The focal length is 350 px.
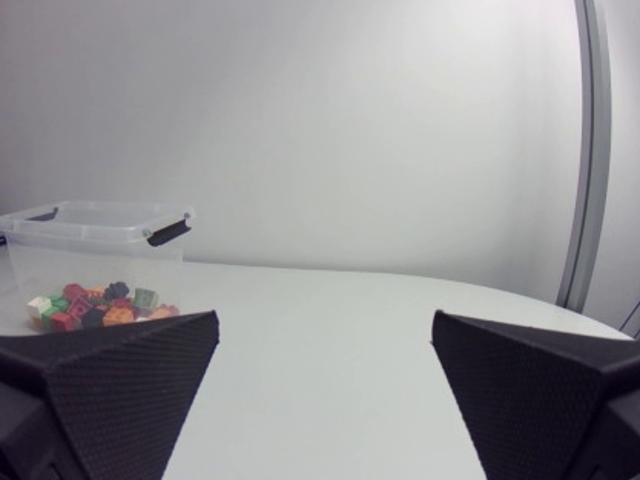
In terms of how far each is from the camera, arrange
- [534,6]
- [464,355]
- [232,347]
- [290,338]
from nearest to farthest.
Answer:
[464,355] < [232,347] < [290,338] < [534,6]

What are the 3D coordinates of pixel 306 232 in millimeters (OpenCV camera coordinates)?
(-32, -18, 802)

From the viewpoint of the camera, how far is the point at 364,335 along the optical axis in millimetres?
509

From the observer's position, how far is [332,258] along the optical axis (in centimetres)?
81.7

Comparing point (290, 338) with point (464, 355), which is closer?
point (464, 355)

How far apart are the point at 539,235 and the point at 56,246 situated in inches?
40.13

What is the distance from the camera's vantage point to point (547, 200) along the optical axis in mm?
778

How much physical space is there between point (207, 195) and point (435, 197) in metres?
0.530

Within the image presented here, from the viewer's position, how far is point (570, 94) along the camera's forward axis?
0.707 metres

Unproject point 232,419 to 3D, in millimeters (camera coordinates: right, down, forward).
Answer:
(-89, 182, 313)

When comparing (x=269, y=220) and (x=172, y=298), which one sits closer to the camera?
(x=172, y=298)

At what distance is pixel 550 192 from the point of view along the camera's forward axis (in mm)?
773

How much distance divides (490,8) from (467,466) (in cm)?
94.2

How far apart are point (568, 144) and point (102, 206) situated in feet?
3.541

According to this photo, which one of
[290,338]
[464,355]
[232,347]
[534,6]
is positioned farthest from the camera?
[534,6]

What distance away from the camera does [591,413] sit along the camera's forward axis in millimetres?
37

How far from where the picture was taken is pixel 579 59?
0.679m

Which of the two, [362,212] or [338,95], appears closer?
[338,95]

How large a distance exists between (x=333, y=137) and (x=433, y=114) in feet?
0.781

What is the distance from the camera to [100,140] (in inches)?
29.41

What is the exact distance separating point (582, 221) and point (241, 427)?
69.9 cm

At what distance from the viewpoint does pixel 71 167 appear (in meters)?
0.763

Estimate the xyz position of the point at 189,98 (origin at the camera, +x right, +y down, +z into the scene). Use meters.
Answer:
(-0.306, -0.327, 0.728)
